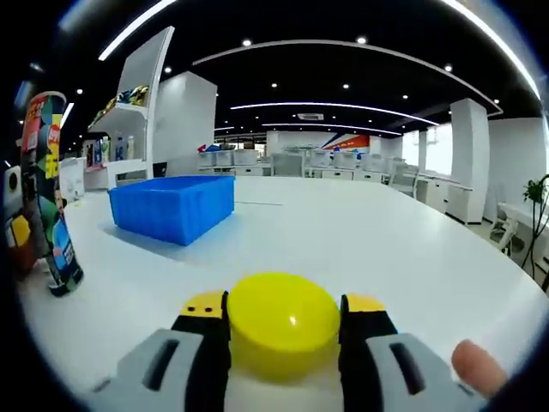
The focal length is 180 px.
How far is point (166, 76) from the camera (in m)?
2.204
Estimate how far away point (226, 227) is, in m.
0.289
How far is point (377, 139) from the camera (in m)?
5.149
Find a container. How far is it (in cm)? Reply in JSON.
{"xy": [243, 156], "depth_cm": 256.3}
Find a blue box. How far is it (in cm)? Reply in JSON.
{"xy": [170, 209], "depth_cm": 19.9}
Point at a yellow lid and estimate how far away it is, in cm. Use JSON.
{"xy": [280, 311], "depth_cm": 8.3}
